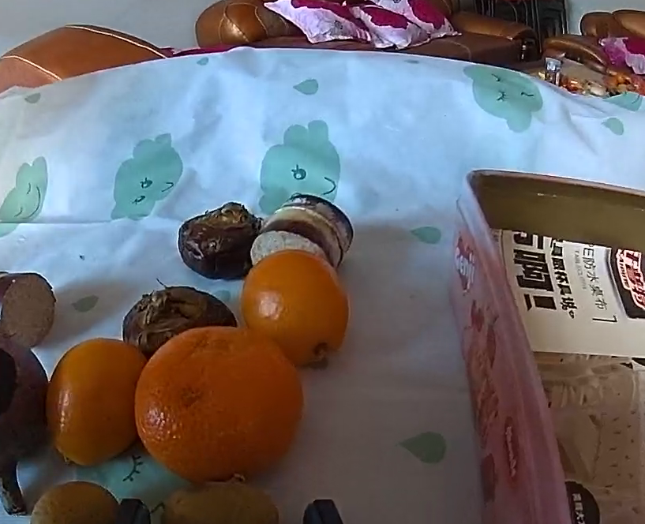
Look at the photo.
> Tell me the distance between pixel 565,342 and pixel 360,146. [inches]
5.6
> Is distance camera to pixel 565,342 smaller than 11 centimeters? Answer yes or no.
no
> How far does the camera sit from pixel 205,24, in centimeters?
234.9
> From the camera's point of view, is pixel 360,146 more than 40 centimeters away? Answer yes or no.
no
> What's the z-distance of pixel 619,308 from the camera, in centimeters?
17.9
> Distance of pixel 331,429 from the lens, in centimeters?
14.2
